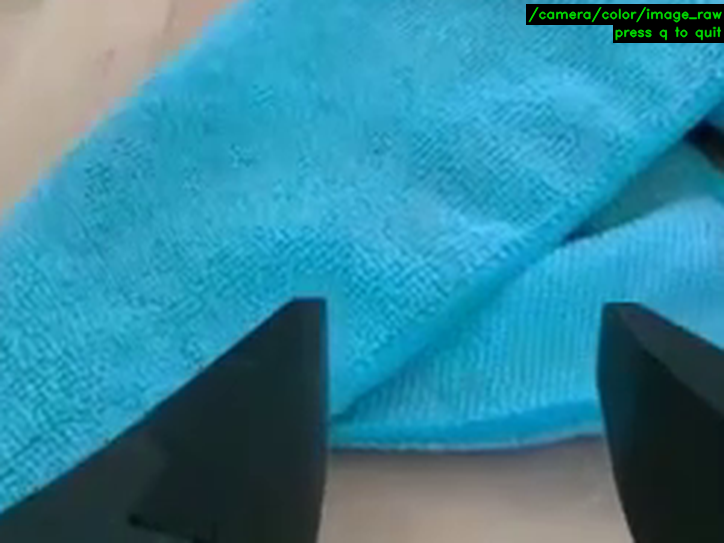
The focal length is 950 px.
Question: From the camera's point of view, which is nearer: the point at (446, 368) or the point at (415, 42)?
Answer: The point at (446, 368).

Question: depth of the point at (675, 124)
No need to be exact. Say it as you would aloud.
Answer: Two hundred sixteen millimetres.

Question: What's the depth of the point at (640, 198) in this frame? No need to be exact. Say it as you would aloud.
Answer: Two hundred sixteen millimetres.

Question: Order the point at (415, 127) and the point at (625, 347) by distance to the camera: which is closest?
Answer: The point at (625, 347).

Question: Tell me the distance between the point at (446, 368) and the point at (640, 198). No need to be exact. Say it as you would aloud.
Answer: Sixty-three millimetres.

